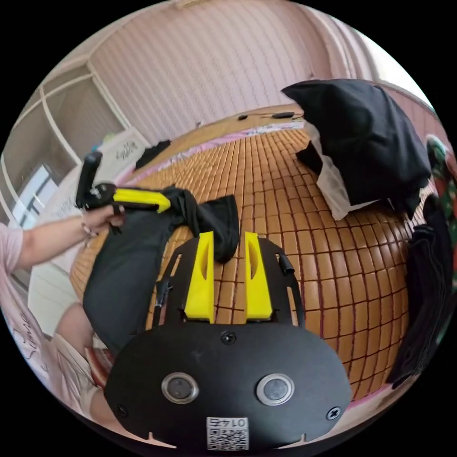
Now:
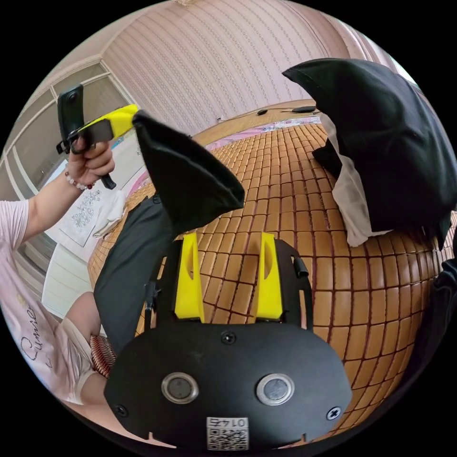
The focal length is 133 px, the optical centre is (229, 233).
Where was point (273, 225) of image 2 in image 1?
[272, 210]
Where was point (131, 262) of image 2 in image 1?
[125, 263]
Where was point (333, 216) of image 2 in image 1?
[319, 201]
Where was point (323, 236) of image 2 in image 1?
[314, 216]
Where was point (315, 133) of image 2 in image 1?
[296, 137]
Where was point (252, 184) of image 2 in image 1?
[246, 181]
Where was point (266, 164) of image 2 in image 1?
[256, 164]
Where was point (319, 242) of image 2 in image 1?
[311, 220]
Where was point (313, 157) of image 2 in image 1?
[297, 157]
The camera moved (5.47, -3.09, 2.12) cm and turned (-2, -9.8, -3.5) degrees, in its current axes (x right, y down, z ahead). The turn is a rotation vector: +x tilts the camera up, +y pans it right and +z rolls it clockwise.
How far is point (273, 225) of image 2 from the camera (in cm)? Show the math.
Match in image 1: (272, 210)
Lens distortion: small
Corrected for the turn = (272, 210) rotated by (2, 9.8, 3.5) degrees = (301, 207)
Disparity in x = 301 − 273 = 28 px
Pixels from centre = 301 − 229 = 72 px
Depth = (focal length × move right − pixels from centre × move ahead) ÷ disparity = (133 × 5.47 − 72 × 2.12) ÷ 28 = (727.51 − 152.64) ÷ 28 = 574.87 ÷ 28 = 20.5 cm
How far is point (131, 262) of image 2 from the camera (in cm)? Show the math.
Match in image 1: (125, 263)
Lens distortion: too large to triangulate
Depth by eye ≈ 34.1 cm
